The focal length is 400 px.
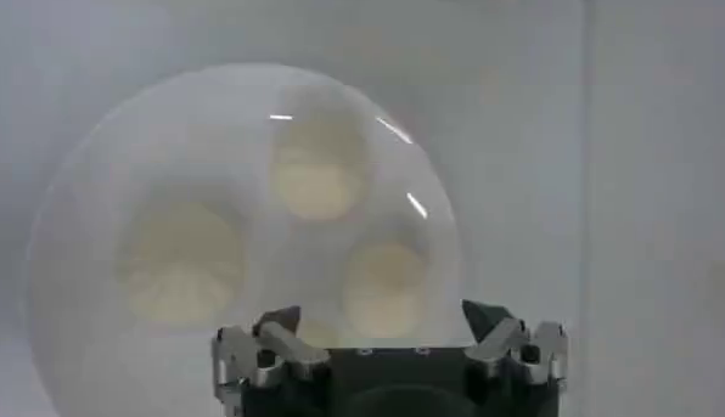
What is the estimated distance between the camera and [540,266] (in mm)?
445

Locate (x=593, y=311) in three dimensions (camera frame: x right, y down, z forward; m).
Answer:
(0.253, 0.113, 0.427)

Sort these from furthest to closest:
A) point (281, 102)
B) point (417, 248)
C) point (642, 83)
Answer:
point (642, 83) > point (417, 248) > point (281, 102)

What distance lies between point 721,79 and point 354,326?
0.453 meters

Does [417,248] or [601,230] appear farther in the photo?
[601,230]

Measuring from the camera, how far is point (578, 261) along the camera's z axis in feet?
1.511

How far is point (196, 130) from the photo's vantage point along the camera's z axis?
0.291m

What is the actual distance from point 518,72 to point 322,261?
1.070 ft

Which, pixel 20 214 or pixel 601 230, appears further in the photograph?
pixel 601 230

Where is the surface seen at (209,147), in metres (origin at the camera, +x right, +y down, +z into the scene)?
(-0.113, -0.045, 0.295)

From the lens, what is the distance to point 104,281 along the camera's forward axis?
260mm

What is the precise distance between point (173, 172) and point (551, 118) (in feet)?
1.385

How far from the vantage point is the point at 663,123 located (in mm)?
417

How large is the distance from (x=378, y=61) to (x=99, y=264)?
0.288 metres

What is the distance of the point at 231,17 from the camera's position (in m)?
0.326

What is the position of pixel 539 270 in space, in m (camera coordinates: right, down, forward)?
(0.200, 0.070, 0.443)

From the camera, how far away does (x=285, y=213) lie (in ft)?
1.044

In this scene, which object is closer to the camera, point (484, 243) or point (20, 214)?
point (20, 214)

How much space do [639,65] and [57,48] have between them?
0.535 m

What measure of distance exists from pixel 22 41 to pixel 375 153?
0.856 ft

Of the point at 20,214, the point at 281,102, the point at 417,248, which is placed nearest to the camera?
the point at 20,214

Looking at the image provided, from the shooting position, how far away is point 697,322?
0.383m

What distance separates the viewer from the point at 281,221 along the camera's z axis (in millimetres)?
316
